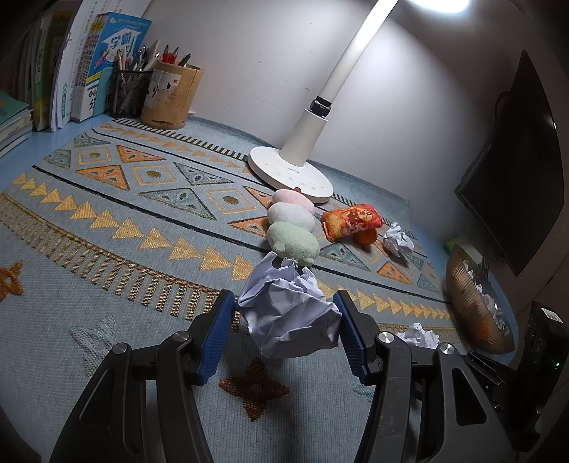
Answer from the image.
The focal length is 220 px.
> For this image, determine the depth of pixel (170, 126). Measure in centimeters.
The depth is 31.4 cm.
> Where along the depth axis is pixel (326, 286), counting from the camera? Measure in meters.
Pixel (326, 286) sits about 0.210 m away.
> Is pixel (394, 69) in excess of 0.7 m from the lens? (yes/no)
no
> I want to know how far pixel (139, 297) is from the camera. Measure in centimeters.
It's 11.9 cm away.
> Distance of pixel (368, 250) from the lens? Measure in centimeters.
About 30.5 cm from the camera.
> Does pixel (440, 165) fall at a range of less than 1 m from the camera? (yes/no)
yes
